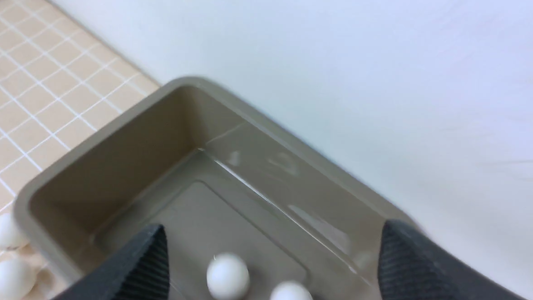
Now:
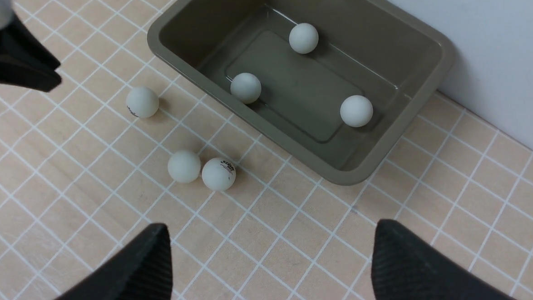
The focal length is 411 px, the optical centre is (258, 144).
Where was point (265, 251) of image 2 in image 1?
out of view
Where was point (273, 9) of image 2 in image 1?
[211, 157]
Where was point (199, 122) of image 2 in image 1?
out of view
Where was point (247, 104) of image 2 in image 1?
hidden
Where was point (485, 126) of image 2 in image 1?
out of view
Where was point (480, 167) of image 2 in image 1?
out of view
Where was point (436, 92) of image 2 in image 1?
hidden
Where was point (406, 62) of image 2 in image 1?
[361, 239]
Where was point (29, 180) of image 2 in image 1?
out of view
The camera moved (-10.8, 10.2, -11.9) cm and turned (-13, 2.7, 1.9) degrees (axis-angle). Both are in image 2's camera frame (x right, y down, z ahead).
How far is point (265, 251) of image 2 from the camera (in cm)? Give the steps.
Same point in image 1: out of view, so can't triangulate
Depth ≈ 47.5 cm
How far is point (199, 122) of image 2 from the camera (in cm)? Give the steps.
Same point in image 1: out of view, so can't triangulate
Depth ≈ 54.0 cm
